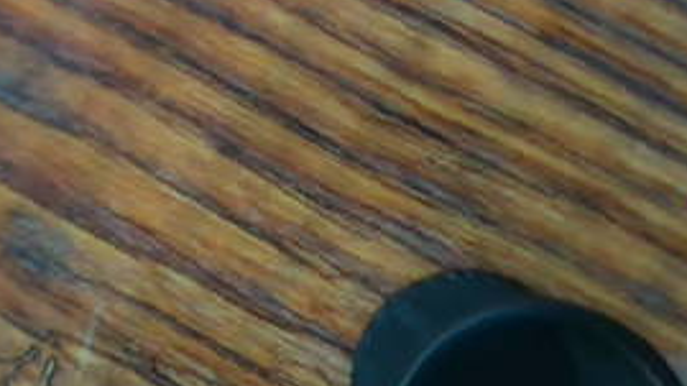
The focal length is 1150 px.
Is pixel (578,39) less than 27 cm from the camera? no
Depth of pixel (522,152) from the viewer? 43.4 cm
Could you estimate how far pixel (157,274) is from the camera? 42.3 cm
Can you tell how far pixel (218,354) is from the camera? 42.6 cm
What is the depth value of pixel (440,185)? 43.1 cm
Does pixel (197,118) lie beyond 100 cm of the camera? no
